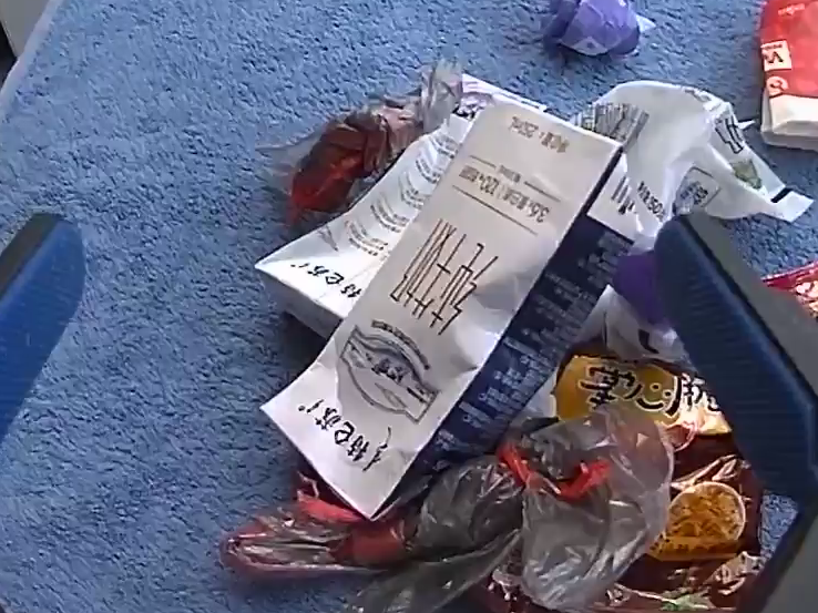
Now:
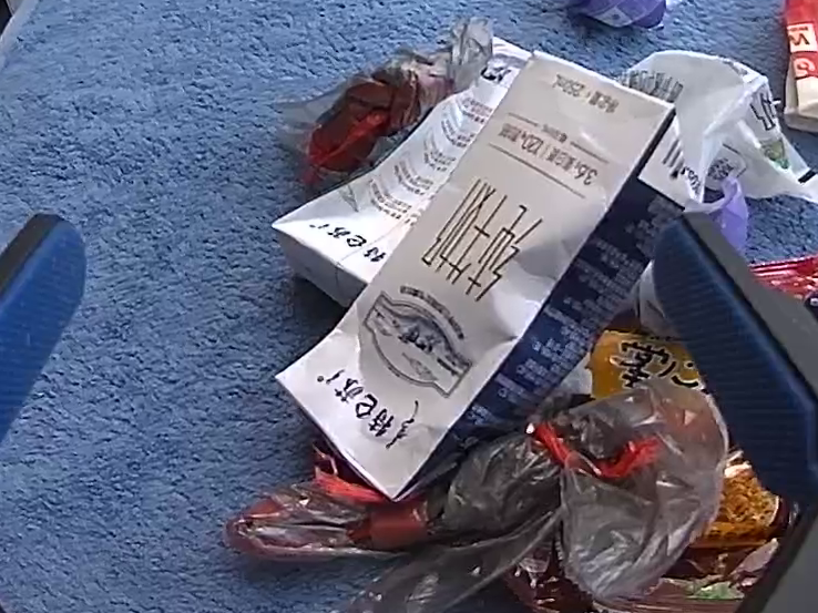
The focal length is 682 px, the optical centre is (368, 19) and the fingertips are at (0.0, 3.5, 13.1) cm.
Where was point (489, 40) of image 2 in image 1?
[458, 80]
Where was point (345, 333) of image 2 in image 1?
[323, 365]
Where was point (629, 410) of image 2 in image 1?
[584, 434]
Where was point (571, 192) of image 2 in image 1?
[525, 229]
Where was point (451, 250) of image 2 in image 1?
[416, 287]
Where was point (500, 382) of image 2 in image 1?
[464, 410]
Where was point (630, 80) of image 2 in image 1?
[594, 114]
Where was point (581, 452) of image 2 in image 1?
[542, 473]
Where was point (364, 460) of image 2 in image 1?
[342, 483]
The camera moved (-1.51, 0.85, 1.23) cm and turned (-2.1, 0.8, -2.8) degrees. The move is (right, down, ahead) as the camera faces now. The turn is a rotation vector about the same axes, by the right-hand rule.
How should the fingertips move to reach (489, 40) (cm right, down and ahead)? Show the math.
In image 1: (458, 80)
Lens distortion: small
Corrected for the turn = (458, 80) rotated by (2.1, -0.8, 2.8) degrees = (446, 59)
Shift in x = 446 - 489 = -43 px
Pixels from centre = 446 - 368 = 78 px
Depth = (focal length * move right - pixels from centre * move ahead) / shift = (682 * (-1.51) - 78 * 1.23) / (-43) = (-1029.82 - 95.94) / (-43) = -1125.76 / (-43) = 26.2 cm
Right of the camera = (x - centre x) * depth / focal length = (489 - 368) * 26.2 / 682 = 4.6 cm
Down from the camera = (y - centre y) * depth / focal length = (40 - 19) * 26.2 / 682 = 0.8 cm
Offset = (right, down, depth) - fingertips = (4.6, 0.8, 26.2) - (0.0, 3.5, 13.1) = (4.6, -2.7, 13.1) cm
Would closing now pinch that exact spot? no
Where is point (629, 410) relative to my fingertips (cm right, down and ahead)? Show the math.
In image 1: (584, 434)
Lens distortion: too large to triangulate
Depth by eye ≈ 13.8 cm
Right of the camera ≈ 6.4 cm
Down from the camera ≈ 9.6 cm
Offset = (right, down, depth) - fingertips = (6.4, 9.6, 13.8) - (0.0, 3.5, 13.1) = (6.4, 6.1, 0.7) cm
Would closing now pinch that exact spot? no
